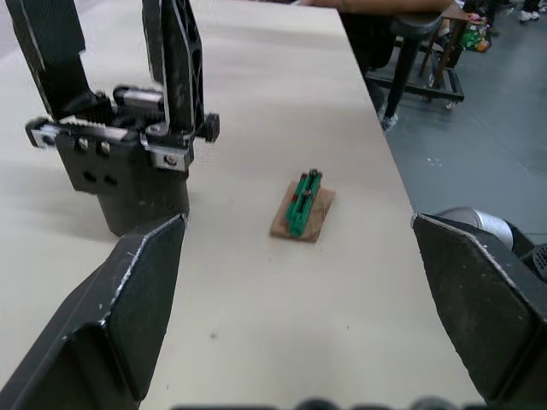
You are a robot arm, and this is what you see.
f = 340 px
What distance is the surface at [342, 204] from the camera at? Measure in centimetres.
Looks like 22.0 cm.

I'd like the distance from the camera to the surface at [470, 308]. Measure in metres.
It's roughly 0.072 m from the lens.

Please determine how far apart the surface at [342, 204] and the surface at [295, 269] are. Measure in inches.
Straight line: 2.5 in.

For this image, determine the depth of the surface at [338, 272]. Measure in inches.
The depth is 7.0 in.

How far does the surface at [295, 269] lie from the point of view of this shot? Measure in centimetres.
It's 17.8 cm away.

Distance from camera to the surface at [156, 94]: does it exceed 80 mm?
yes

